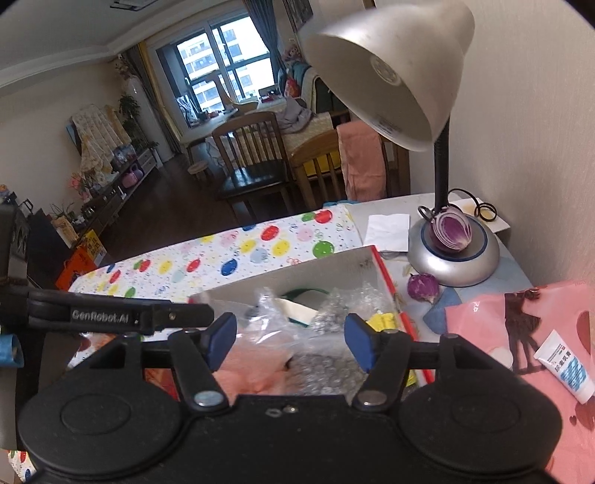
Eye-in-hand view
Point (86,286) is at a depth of 71.9cm.
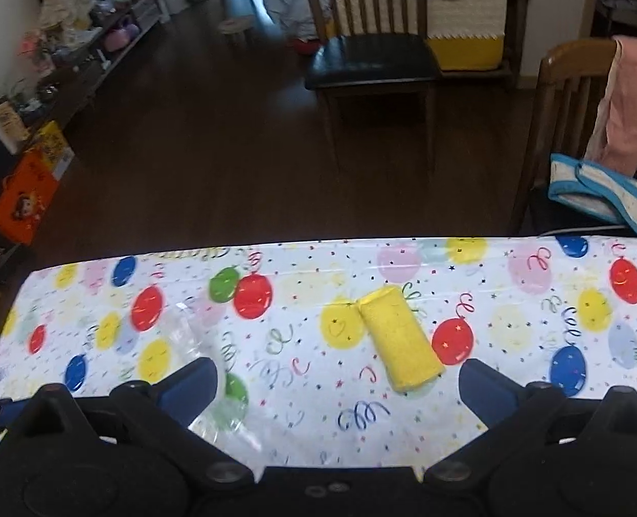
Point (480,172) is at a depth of 127.6cm.
